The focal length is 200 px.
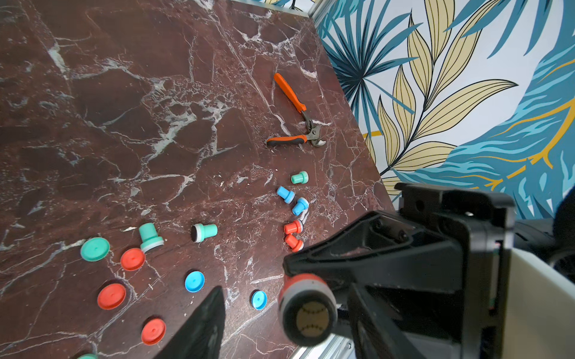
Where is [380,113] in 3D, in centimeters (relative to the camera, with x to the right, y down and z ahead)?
(31.0, -20.3, 66.7)

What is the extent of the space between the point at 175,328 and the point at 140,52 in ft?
1.367

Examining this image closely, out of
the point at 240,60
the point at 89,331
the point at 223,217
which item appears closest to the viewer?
the point at 89,331

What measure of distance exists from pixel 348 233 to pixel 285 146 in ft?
1.184

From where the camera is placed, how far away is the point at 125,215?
0.280 m

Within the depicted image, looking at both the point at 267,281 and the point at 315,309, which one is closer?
the point at 315,309

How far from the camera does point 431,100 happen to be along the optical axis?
55.7 centimetres

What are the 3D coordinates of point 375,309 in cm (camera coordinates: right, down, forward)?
(3.2, 4.5, 7.3)

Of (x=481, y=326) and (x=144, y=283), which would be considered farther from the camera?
(x=144, y=283)

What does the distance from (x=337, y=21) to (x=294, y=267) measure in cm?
81.4

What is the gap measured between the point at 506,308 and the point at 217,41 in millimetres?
548

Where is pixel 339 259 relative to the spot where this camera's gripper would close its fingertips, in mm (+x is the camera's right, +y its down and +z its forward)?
(26, -12, 6)

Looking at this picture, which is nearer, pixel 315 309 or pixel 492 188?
pixel 315 309

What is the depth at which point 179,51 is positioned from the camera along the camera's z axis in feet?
1.271

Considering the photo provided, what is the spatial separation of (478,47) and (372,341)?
0.664 m

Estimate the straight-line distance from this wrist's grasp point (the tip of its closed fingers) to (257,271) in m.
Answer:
0.291

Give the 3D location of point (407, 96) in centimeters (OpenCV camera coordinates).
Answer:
(35.6, -22.9, 59.6)

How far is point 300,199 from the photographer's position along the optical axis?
431mm

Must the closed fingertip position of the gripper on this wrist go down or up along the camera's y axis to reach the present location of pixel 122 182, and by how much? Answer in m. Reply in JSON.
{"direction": "up", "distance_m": 0.046}

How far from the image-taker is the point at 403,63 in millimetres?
580

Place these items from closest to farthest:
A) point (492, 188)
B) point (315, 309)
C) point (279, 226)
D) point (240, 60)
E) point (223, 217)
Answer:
point (315, 309) → point (223, 217) → point (279, 226) → point (240, 60) → point (492, 188)

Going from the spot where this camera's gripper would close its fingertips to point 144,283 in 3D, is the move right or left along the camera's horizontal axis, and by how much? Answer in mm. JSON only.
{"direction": "left", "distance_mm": 194}

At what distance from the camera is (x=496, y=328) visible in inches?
3.77

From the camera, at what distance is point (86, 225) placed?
0.256 metres

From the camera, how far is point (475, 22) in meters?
0.454

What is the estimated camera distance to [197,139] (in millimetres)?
362

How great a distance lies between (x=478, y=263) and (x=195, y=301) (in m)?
0.334
